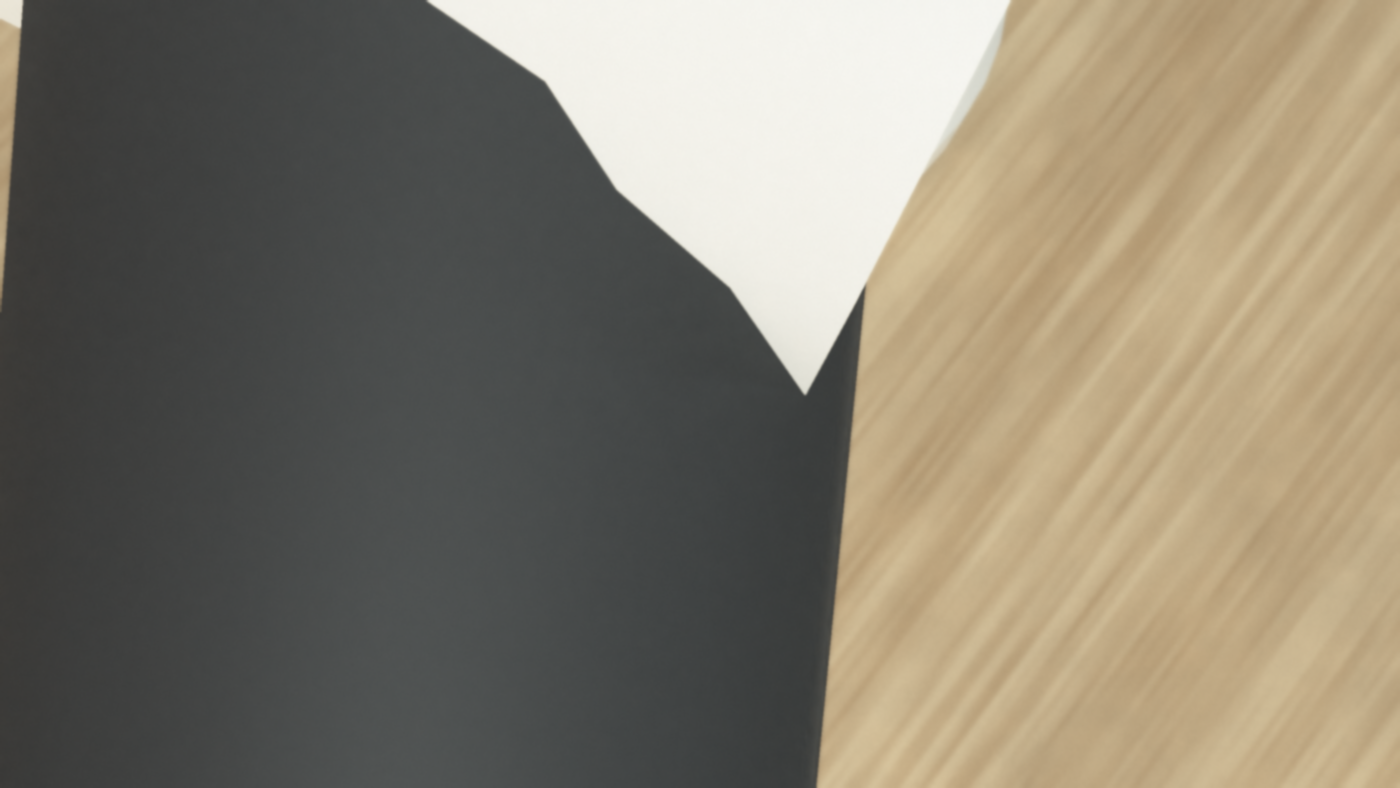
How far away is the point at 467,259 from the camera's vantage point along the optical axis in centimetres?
16.3

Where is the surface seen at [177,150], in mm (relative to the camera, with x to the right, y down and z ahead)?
(-40, -19, 166)

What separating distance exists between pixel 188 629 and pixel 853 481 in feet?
1.352

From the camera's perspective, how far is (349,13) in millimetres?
161

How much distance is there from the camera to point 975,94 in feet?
1.830

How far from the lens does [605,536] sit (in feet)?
0.554

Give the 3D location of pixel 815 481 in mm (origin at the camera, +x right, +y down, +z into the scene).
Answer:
(10, 7, 186)

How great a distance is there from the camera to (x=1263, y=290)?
1.922ft

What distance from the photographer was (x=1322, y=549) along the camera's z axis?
575 mm

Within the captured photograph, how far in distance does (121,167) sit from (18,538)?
33 mm

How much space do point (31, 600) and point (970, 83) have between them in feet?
1.343

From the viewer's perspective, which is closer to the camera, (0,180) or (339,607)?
(339,607)

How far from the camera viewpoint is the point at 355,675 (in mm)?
165

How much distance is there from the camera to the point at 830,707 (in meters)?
0.561

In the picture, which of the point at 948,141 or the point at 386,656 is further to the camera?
the point at 948,141

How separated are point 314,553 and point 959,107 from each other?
0.411 m

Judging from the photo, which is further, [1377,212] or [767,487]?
[1377,212]

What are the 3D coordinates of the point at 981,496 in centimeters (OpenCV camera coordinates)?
(7.4, 2.7, 57.2)

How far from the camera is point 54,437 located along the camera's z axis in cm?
17.4

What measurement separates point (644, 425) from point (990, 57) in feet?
1.335

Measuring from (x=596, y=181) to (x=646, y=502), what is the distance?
0.025 meters
